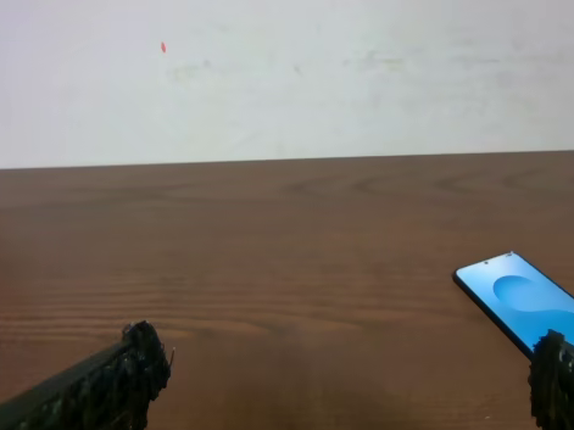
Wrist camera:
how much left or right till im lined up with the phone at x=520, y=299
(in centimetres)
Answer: right: 14.7 cm
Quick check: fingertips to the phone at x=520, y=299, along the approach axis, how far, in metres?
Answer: approx. 0.200 m
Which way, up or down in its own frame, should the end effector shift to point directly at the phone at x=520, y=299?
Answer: down
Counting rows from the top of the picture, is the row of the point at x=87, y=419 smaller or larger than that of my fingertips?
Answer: larger
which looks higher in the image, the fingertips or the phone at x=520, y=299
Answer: the phone at x=520, y=299
